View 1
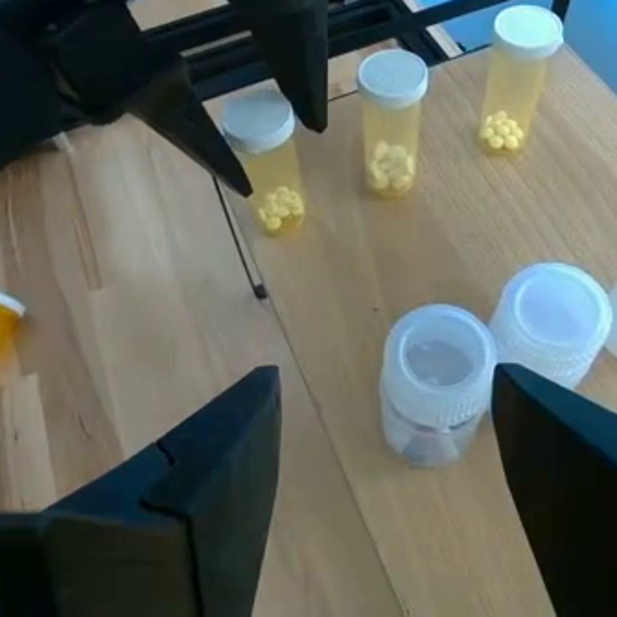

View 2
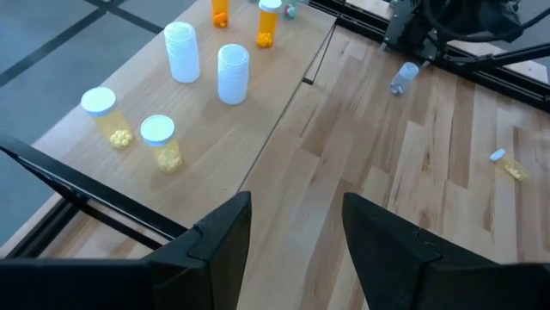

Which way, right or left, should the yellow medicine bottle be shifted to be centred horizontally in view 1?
left

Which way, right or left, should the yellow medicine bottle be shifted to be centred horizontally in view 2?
right

